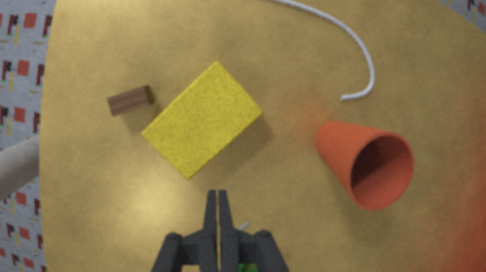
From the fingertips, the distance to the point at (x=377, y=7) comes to 0.30 meters.
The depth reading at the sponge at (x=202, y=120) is 0.28 meters.
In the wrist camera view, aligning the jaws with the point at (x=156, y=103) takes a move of 0.07 meters left and 0.04 meters up.
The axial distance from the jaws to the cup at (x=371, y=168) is 0.09 meters.
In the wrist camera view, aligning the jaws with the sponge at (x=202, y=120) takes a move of 0.01 meters left and 0.03 meters up.
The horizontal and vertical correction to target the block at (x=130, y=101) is 0.09 meters left and 0.05 meters up.
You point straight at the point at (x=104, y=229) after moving 0.15 meters left and 0.12 meters down.
